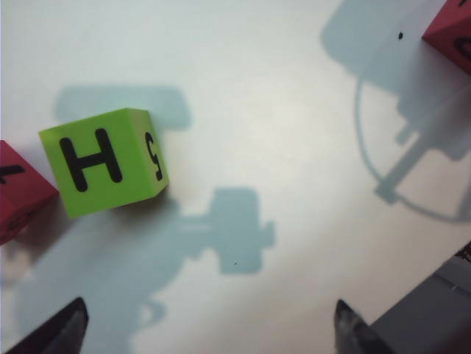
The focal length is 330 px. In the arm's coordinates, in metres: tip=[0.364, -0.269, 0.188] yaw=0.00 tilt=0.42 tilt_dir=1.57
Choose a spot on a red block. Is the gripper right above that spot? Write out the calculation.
Red block: pixel (25, 192)
Spot straight below the gripper: (228, 211)
Error right in the image ~ -0.124 m
Error up in the image ~ 0.016 m
Image right, in the arm's axes = (cos(yaw), sin(yaw)) = (cos(0.00), sin(0.00)) = (1.000, 0.000)
Image up, in the arm's axes = (-sin(yaw), cos(yaw)) = (0.000, 1.000)
Move = error right * image right + error up * image up = -0.124 * (1.000, 0.000) + 0.016 * (0.000, 1.000) = (-0.124, 0.016) m
Goal = tip + move = (0.364, -0.269) + (-0.124, 0.016) = (0.240, -0.253) m
Length of the move = sqrt((-0.124)**2 + 0.016**2) = 0.125 m
Lined up (within 0.02 m)? 0.125 >= 0.02, so no
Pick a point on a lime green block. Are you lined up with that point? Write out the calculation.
Lime green block: pixel (105, 156)
Spot straight below the gripper: (228, 211)
Error right in the image ~ -0.067 m
Error up in the image ~ 0.039 m
Image right, in the arm's axes = (cos(yaw), sin(yaw)) = (cos(0.00), sin(0.00)) = (1.000, 0.000)
Image up, in the arm's axes = (-sin(yaw), cos(yaw)) = (0.000, 1.000)
Move = error right * image right + error up * image up = -0.067 * (1.000, 0.000) + 0.039 * (0.000, 1.000) = (-0.067, 0.039) m
Goal = tip + move = (0.364, -0.269) + (-0.067, 0.039) = (0.297, -0.230) m
Length of the move = sqrt((-0.067)**2 + 0.039**2) = 0.078 m
Lined up (within 0.02 m)? 0.078 >= 0.02, so no
